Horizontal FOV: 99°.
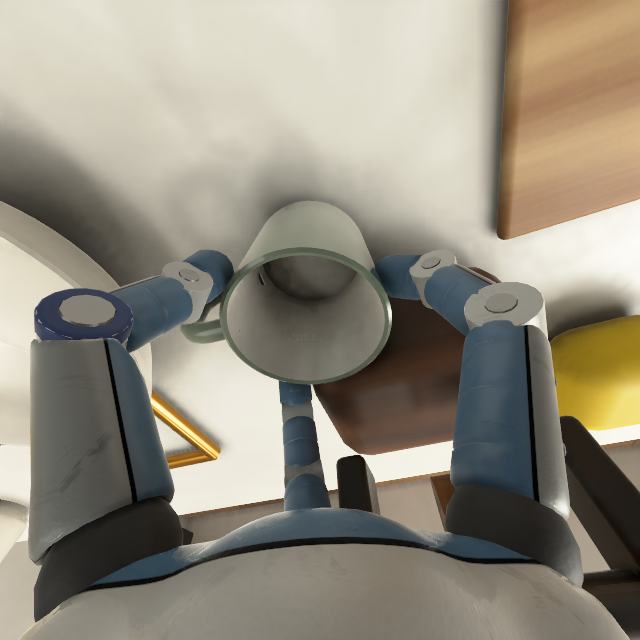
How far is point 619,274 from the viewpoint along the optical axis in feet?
0.648

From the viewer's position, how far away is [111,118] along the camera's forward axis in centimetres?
13.6

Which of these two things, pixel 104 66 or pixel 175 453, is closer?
pixel 104 66

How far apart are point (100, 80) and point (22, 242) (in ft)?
0.271

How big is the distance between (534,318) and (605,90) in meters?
0.146

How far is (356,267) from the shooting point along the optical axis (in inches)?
3.98

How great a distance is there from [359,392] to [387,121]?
14.1 cm

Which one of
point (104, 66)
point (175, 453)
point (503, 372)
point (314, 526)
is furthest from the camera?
point (175, 453)

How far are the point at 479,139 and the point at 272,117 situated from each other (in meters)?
0.108

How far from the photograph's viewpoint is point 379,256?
18.5 centimetres

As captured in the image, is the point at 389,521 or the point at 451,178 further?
the point at 451,178

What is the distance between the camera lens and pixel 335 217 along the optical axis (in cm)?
13.9

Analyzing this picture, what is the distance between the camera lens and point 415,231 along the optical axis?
175mm

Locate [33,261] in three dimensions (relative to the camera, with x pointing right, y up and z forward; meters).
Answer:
(-0.182, 0.037, 0.174)

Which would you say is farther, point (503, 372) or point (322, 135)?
point (322, 135)

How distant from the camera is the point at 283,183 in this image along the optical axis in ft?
0.512

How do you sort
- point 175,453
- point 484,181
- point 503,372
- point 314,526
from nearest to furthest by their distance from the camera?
point 314,526 < point 503,372 < point 484,181 < point 175,453

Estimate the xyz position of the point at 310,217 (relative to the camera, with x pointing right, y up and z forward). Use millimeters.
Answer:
(-4, 48, 129)

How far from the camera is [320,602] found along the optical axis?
2.2cm

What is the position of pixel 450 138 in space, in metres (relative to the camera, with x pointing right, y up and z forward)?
(0.069, 0.095, 0.144)

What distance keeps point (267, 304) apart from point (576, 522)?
2.572 meters

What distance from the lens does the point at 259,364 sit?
0.136 m
